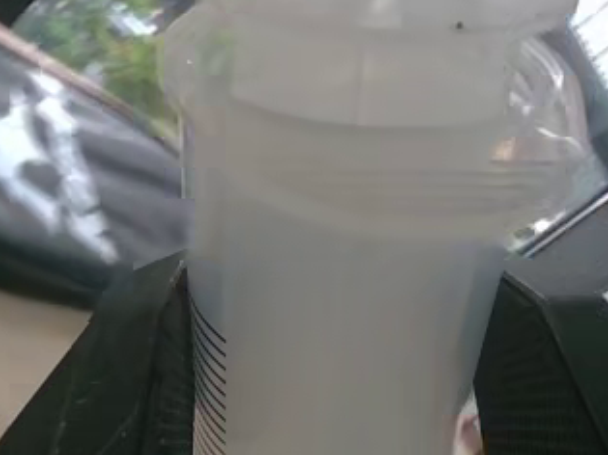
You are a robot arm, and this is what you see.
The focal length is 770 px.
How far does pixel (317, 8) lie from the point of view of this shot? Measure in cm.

It's 7.2 cm away.

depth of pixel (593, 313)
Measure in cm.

Looks like 7.7 cm.

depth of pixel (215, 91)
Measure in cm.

Around 7.4 cm.

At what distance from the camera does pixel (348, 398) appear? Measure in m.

Depth: 0.083 m.

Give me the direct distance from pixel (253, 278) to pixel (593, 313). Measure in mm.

approx 34 mm

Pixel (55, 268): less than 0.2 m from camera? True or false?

false

